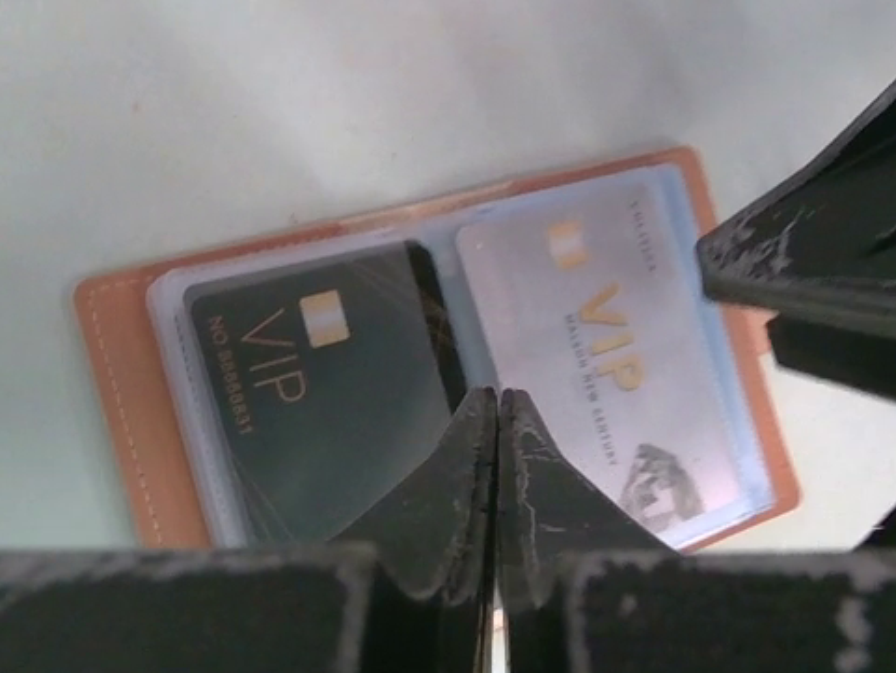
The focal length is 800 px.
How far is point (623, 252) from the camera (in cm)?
20.1
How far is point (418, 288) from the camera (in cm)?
18.2
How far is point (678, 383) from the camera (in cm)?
20.4
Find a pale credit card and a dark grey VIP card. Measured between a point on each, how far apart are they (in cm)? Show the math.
Pale credit card: pixel (582, 289), depth ≈ 19.6 cm
Dark grey VIP card: pixel (330, 360), depth ≈ 17.3 cm
Gap in the image plane ≈ 5.9 cm
Depth gap = 19.6 - 17.3 = 2.3 cm
Straight-line distance = √(gap in the image plane² + depth gap²) = √(5.9² + 2.3²) = 6.3 cm
